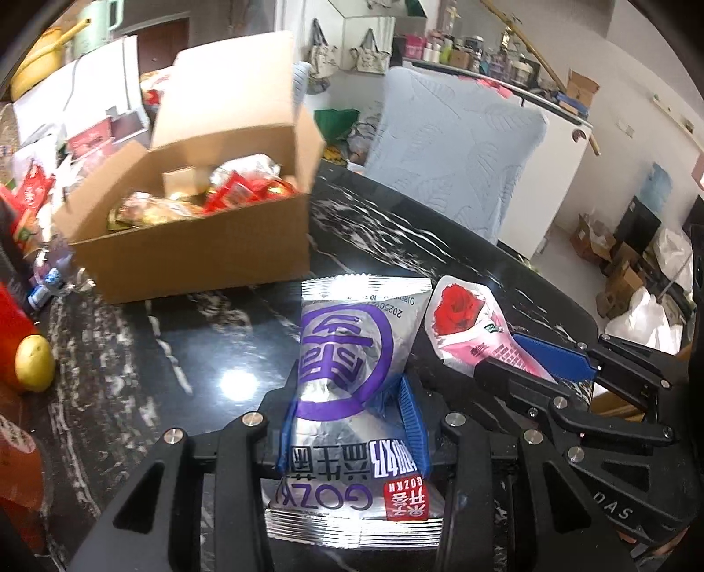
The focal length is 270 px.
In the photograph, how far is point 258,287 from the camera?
0.774 ft

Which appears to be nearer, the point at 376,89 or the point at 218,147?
the point at 218,147

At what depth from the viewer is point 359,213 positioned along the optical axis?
32.7cm

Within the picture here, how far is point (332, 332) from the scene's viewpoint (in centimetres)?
9.7

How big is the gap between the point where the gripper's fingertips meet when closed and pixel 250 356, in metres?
0.097

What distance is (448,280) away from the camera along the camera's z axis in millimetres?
154

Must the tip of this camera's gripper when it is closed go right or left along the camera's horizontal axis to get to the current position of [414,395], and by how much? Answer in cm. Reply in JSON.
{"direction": "right", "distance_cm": 2.3}

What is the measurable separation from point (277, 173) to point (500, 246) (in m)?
1.563

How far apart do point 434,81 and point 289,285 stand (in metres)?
0.684

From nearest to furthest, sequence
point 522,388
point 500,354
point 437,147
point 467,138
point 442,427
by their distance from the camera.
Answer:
point 442,427, point 522,388, point 500,354, point 467,138, point 437,147

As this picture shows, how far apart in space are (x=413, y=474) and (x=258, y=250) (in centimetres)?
19.1

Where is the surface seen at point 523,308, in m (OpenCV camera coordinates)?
(0.183, 0.011, 0.245)

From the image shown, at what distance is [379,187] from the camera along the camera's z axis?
384 millimetres

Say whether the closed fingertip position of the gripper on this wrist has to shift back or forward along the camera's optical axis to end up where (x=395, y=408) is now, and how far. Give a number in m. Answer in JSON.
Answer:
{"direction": "back", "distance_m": 0.033}

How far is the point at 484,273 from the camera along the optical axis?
0.274m

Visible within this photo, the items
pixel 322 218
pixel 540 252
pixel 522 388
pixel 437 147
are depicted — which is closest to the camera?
pixel 522 388

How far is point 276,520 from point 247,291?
0.659 ft

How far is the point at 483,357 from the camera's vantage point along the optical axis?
0.120 meters

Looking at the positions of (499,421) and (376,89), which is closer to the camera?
(499,421)

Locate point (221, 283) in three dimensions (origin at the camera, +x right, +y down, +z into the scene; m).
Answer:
(-0.116, -0.013, 0.225)

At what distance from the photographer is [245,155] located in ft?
1.121

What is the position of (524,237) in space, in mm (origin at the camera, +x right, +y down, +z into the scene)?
(1041, -363, 1349)

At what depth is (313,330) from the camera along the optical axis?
4.01 inches

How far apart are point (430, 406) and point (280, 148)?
0.390 meters

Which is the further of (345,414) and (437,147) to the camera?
(437,147)

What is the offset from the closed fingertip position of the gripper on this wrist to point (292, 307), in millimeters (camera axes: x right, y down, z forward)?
(-49, -27, 94)

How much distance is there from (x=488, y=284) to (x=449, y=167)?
1.435 feet
